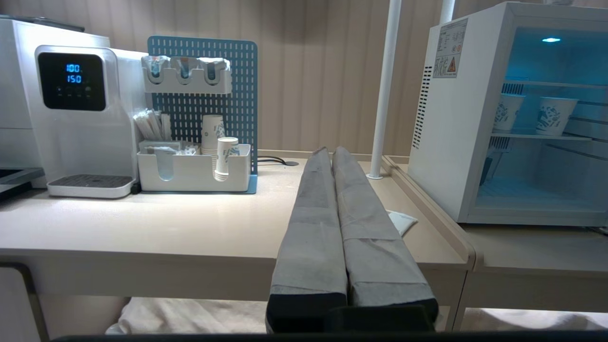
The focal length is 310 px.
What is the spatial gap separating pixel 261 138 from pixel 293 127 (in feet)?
0.431

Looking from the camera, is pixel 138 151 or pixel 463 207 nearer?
pixel 463 207

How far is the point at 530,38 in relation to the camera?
65.0 centimetres

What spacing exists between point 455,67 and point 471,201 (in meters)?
0.310

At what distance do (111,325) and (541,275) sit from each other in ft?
3.241

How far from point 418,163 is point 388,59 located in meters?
0.314

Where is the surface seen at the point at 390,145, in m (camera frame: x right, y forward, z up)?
(0.334, 1.207, 0.107)

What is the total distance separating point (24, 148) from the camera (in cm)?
75.8

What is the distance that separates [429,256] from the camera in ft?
1.932

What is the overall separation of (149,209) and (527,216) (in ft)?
2.824

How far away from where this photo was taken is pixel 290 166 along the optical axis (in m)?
1.099

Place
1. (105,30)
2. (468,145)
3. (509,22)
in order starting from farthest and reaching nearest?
(105,30), (468,145), (509,22)

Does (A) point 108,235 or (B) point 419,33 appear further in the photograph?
(B) point 419,33

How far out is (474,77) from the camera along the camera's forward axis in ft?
2.116

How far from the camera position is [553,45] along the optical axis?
2.400 ft

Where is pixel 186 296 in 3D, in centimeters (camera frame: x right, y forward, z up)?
(-22.1, 58.6, -23.3)

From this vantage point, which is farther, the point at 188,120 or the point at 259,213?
the point at 188,120

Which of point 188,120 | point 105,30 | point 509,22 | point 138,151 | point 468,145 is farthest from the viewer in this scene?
point 105,30

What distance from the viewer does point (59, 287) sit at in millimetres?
578

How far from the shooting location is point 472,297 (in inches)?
23.92

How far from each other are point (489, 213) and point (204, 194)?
0.686 meters

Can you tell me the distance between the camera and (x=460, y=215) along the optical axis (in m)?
0.691

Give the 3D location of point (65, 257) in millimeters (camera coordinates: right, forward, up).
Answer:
(-427, 556, -153)
